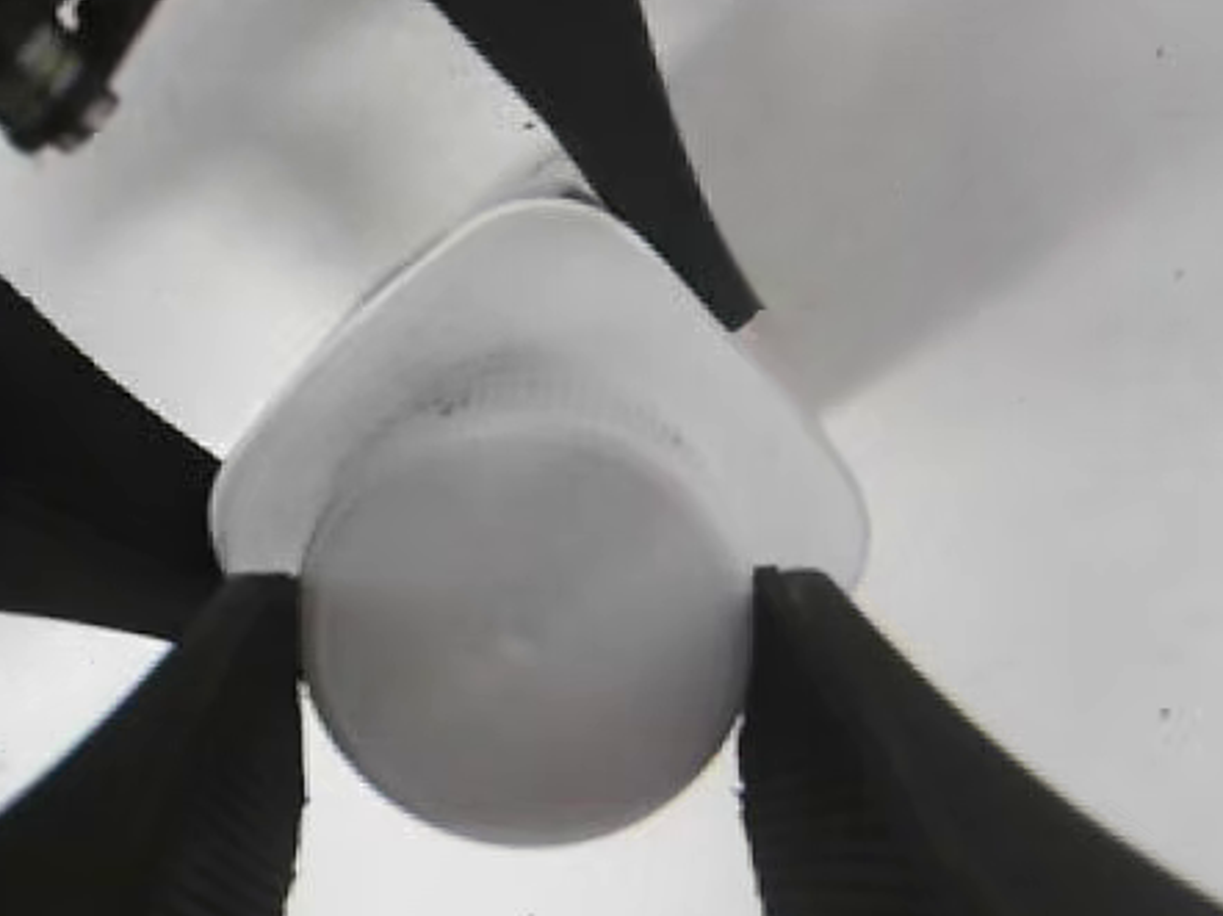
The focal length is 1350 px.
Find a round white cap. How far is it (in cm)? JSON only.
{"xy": [516, 632], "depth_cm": 11.6}
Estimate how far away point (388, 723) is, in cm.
11.9
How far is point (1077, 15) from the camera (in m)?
0.213
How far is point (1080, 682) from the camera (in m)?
0.237
